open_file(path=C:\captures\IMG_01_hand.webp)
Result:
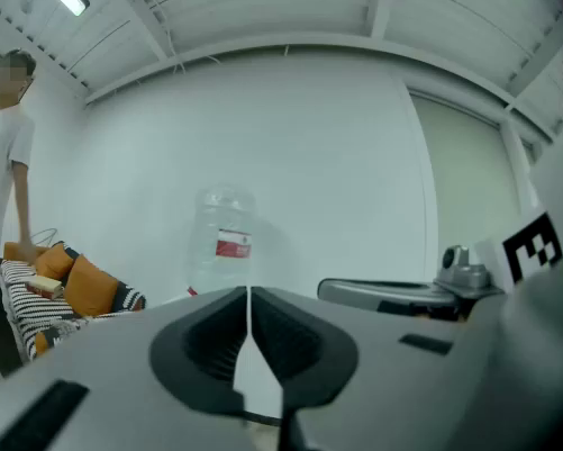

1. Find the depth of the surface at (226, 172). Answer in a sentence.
I'd estimate 93.8 centimetres.
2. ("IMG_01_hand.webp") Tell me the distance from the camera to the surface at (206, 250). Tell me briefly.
Around 57.5 centimetres.
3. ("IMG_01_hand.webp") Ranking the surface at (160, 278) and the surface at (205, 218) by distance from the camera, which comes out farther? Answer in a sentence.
I'd go with the surface at (160, 278).
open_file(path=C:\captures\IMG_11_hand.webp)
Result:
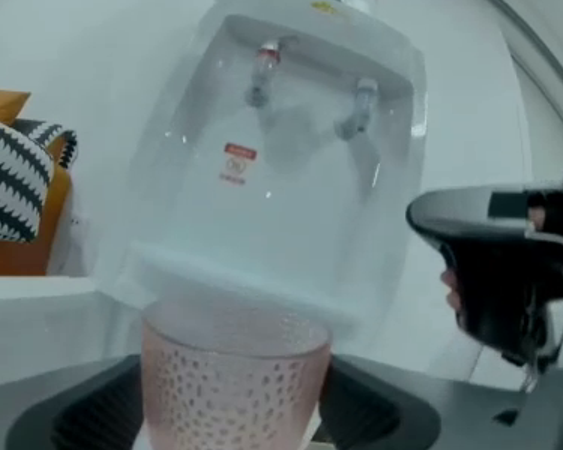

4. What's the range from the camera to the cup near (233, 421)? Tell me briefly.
Depth: 5.1 centimetres.
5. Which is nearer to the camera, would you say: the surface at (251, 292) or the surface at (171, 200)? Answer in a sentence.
That's the surface at (251, 292).
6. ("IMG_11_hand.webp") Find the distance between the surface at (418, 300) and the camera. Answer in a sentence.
The surface at (418, 300) sits about 52.1 centimetres away.
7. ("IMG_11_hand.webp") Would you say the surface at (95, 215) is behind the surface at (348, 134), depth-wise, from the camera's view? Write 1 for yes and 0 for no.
1
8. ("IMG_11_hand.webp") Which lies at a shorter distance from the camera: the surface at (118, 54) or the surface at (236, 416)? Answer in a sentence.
The nearer one is the surface at (236, 416).
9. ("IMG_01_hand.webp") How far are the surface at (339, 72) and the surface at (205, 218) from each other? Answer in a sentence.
My estimate is 145.4 centimetres.
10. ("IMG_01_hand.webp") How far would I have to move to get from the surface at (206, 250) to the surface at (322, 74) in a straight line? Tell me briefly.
About 145.0 centimetres.
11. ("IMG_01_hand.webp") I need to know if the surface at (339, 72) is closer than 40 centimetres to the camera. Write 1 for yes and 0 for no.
0
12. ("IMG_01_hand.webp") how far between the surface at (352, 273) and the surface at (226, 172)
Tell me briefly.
Around 87.8 centimetres.
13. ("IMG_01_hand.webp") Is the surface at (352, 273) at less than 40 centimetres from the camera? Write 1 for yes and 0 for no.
0
